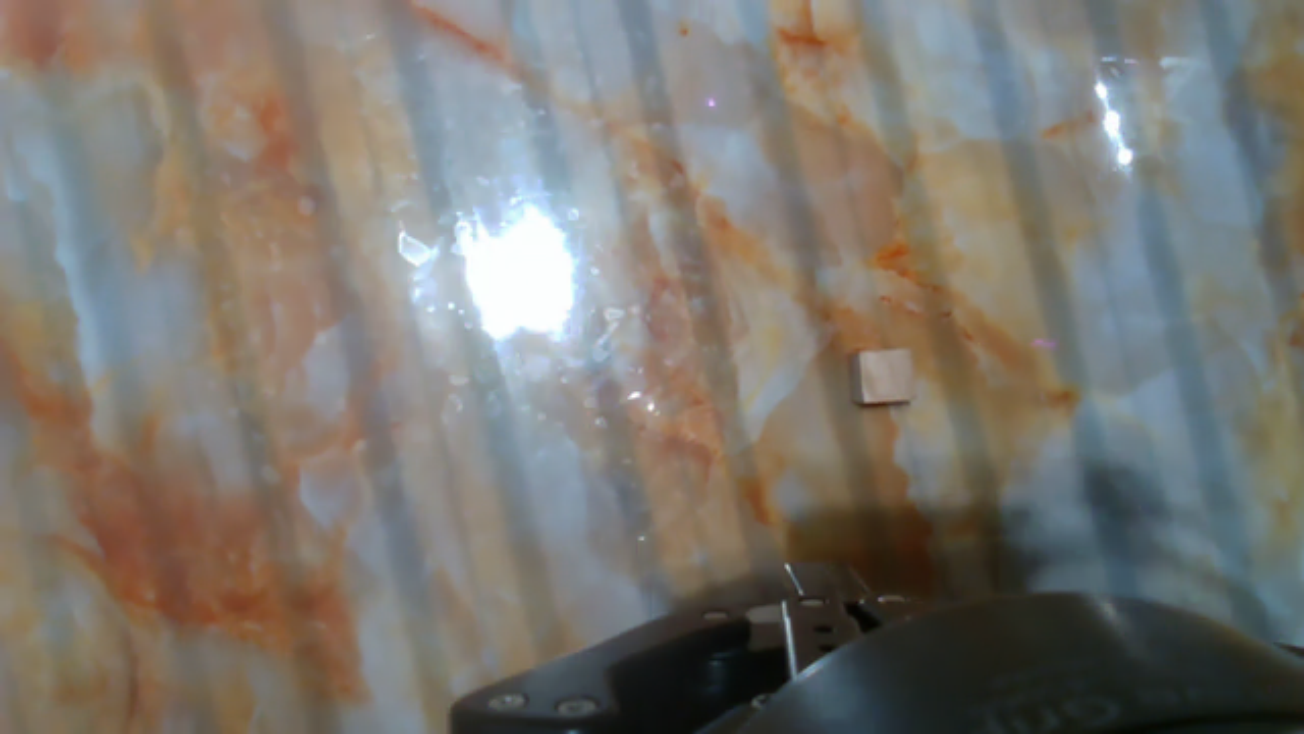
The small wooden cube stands 20 millimeters high.
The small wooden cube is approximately 23 millimeters in width.
